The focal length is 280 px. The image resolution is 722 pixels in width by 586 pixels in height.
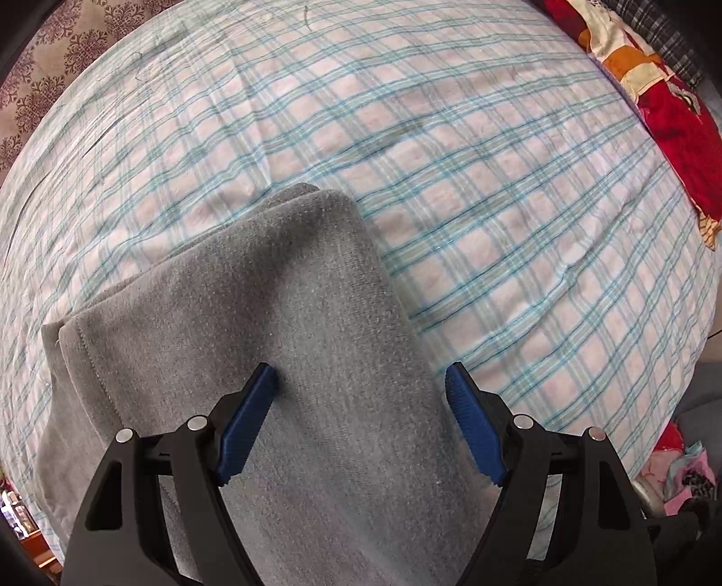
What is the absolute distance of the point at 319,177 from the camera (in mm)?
145

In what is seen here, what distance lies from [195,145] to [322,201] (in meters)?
0.126

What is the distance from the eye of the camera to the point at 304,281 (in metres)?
0.112

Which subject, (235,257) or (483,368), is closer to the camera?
(235,257)

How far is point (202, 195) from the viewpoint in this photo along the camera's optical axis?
0.476 feet

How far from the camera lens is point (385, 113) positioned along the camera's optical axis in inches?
5.82

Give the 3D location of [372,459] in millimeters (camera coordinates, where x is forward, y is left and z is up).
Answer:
(101, -6, -68)

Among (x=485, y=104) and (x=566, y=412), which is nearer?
(x=566, y=412)

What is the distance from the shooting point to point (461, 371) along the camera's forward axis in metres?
0.103

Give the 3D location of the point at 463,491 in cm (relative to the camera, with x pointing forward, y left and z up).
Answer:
(9.9, -4.9, -9.1)

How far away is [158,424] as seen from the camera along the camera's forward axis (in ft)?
0.353

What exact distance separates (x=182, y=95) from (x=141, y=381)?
0.224m

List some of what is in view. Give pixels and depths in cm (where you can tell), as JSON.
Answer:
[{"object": "grey pants", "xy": [315, 338], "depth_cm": 10.9}, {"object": "plaid bed sheet", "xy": [496, 180], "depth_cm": 14.5}, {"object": "red patterned quilt", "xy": [677, 117]}, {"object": "dark checked pillow", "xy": [667, 27]}, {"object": "patterned curtain", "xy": [54, 59]}]

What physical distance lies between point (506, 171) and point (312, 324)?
0.148 m

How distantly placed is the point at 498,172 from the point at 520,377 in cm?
12.3

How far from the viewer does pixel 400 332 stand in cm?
10.8

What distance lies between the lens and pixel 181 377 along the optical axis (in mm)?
107

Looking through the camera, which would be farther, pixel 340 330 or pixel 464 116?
pixel 464 116
